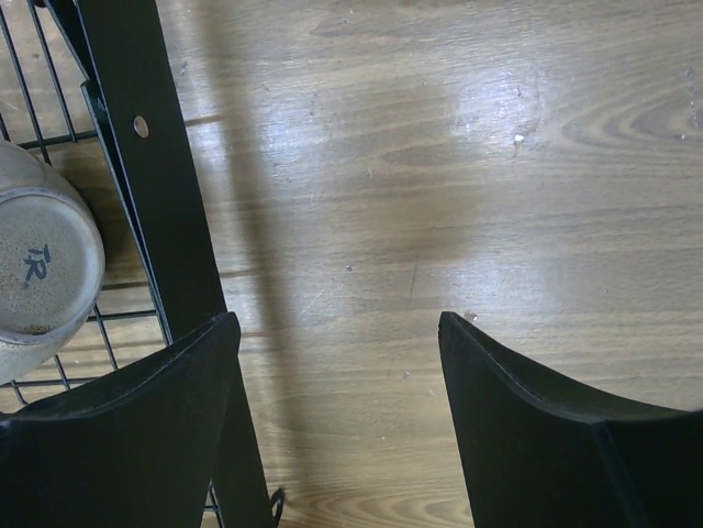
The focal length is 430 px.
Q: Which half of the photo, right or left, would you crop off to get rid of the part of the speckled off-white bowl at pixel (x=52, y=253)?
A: left
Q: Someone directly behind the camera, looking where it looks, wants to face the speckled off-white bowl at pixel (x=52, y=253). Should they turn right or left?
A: left
